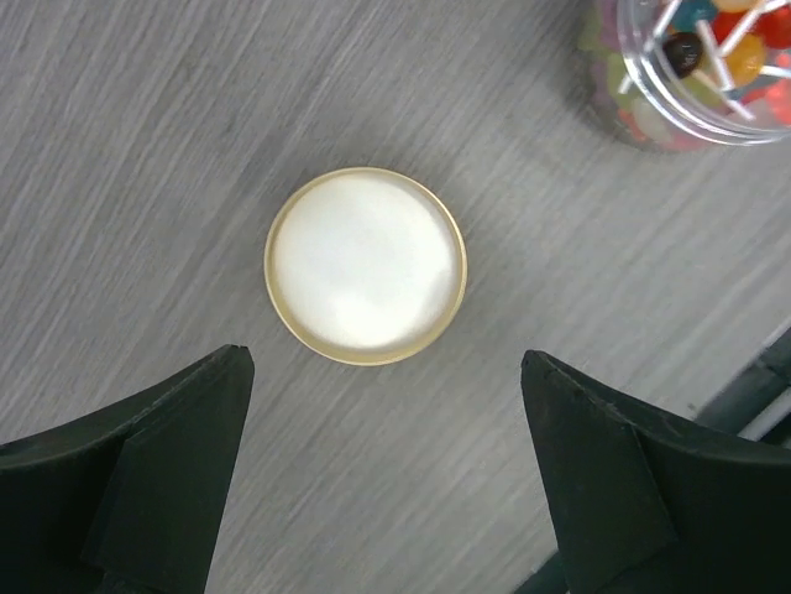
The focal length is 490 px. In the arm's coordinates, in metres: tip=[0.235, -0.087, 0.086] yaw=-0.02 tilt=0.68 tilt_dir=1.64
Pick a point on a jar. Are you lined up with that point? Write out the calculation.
Jar: at (690, 74)
Going straight down, the gripper lands at: (398, 307)
Error right in the picture ≈ 0.095 m
Error up in the picture ≈ 0.087 m
Picture right, in the arm's axes = (cos(yaw), sin(yaw)) = (cos(-0.02), sin(-0.02)) = (1.000, -0.020)
Picture up, in the arm's axes = (-sin(yaw), cos(yaw)) = (0.020, 1.000)
Move = error right × picture right + error up × picture up = 0.095 × (1.000, -0.020) + 0.087 × (0.020, 1.000) = (0.097, 0.085) m
Goal = tip + move = (0.235, -0.087) + (0.097, 0.085) = (0.332, -0.002) m
Distance to move = √(0.097² + 0.085²) = 0.129 m
Lined up (within 0.02 m)? 0.129 ≥ 0.02, so no
